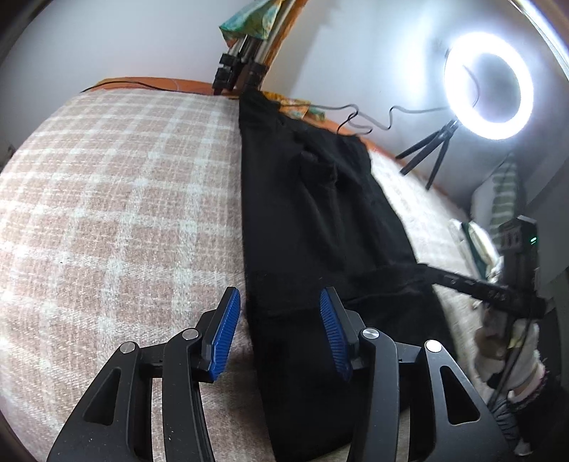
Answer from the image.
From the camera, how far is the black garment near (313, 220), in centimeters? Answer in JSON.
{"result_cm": 19.3}
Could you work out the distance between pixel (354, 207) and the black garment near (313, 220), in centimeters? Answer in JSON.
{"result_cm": 6.8}
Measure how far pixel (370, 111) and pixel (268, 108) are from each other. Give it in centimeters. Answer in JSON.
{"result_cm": 28.1}
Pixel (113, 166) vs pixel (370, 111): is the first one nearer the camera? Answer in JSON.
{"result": true}
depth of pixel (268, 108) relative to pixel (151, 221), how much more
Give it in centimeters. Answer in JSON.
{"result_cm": 15.2}
